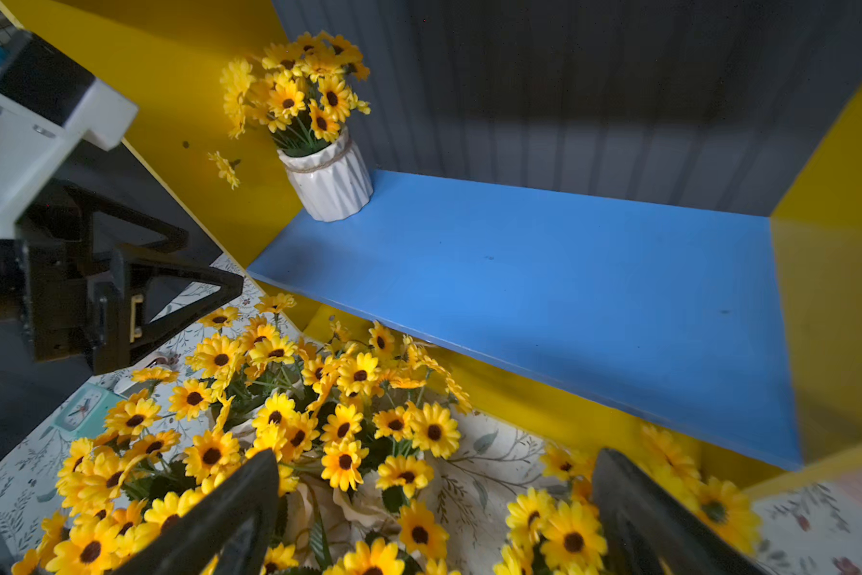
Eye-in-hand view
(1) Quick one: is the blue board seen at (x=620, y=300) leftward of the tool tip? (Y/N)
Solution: N
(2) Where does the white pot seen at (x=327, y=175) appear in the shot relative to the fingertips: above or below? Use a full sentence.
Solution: The white pot seen at (x=327, y=175) appears above the fingertips in the shot.
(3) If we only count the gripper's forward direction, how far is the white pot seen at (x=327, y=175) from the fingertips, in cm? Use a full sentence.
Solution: Ignoring sideways offset, the white pot seen at (x=327, y=175) is ahead of the fingertips along the gripper's axis by 31.8 centimetres.
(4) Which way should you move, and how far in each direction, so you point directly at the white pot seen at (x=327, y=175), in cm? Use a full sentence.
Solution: To point right at the white pot seen at (x=327, y=175), I need to shift 13.4 centimetres left and 2.6 centimetres up.
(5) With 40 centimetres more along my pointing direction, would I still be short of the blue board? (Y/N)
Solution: N
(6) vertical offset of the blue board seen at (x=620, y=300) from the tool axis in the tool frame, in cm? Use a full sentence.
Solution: The gripper's vertical error to the blue board seen at (x=620, y=300), expressed in its own frame, is 4.6 centimetres down.
